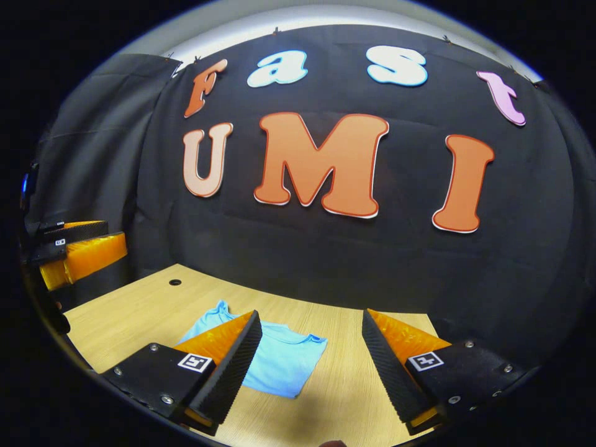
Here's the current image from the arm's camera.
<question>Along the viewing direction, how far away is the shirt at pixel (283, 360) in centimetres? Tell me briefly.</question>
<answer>The depth of the shirt at pixel (283, 360) is 34.3 cm.</answer>
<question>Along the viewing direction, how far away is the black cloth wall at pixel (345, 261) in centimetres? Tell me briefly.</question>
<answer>The depth of the black cloth wall at pixel (345, 261) is 55.0 cm.</answer>
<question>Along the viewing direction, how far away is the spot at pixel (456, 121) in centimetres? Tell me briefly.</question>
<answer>The depth of the spot at pixel (456, 121) is 35.5 cm.</answer>
